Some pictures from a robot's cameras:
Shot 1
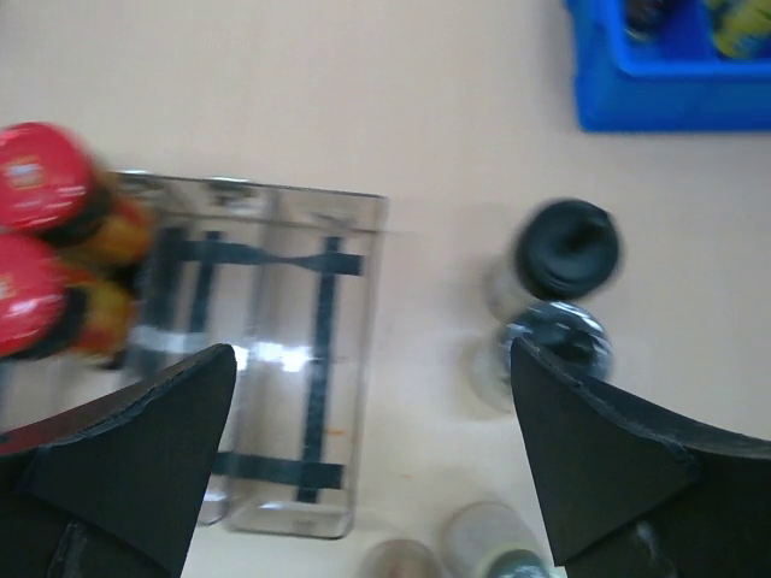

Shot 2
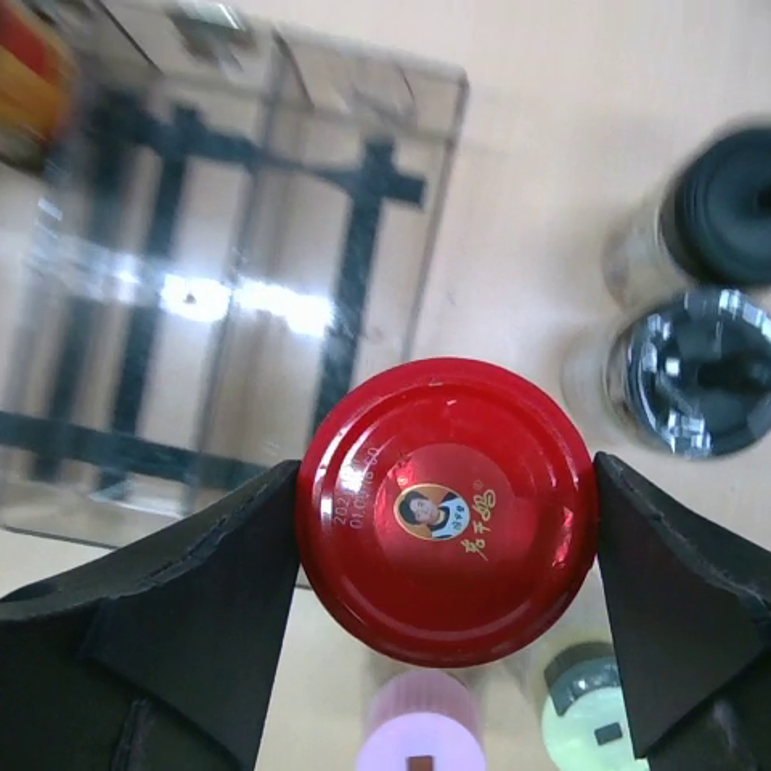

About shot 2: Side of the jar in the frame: right.
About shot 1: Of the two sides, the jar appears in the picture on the left.
